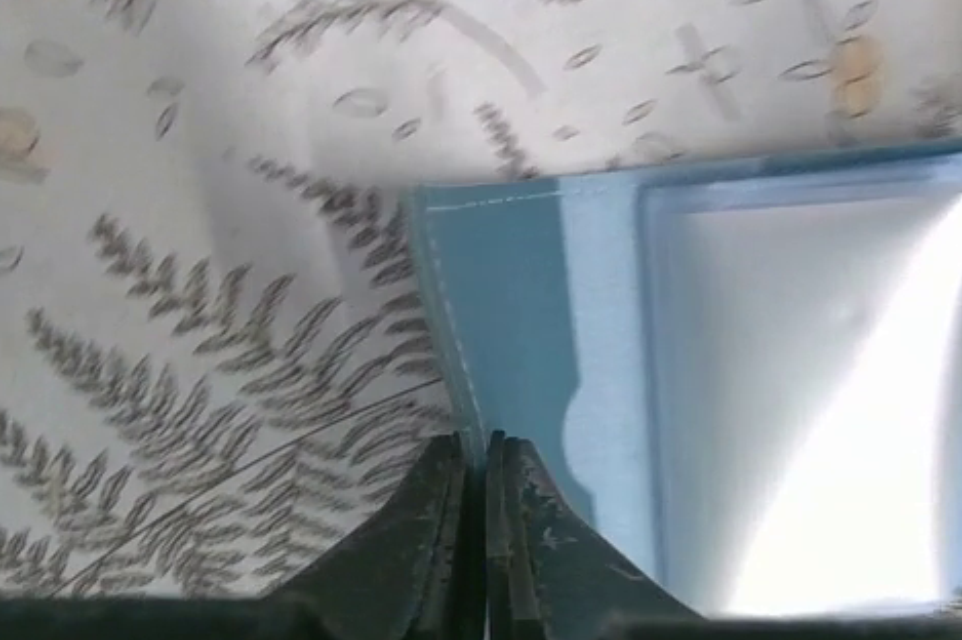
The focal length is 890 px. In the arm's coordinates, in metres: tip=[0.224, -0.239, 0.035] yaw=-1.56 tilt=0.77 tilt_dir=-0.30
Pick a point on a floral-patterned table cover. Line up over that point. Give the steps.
Floral-patterned table cover: pixel (39, 97)
Spot straight below the gripper: (445, 424)
Gap right in the picture: about -0.068 m
Gap up in the picture: about 0.060 m
Picture right, in the arm's axes = (cos(yaw), sin(yaw)) = (cos(-1.56), sin(-1.56)) = (0.011, -1.000)
Picture up, in the arm's axes = (-sin(yaw), cos(yaw)) = (1.000, 0.011)
Move = gap right * picture right + gap up * picture up = -0.068 * (0.011, -1.000) + 0.060 * (1.000, 0.011) = (0.059, 0.069) m
Target = tip + move = (0.224, -0.239) + (0.059, 0.069) = (0.283, -0.170) m
Length of the move = sqrt(0.059^2 + 0.069^2) = 0.091 m
Lined up already (within 0.02 m)? 0.091 >= 0.02, so no
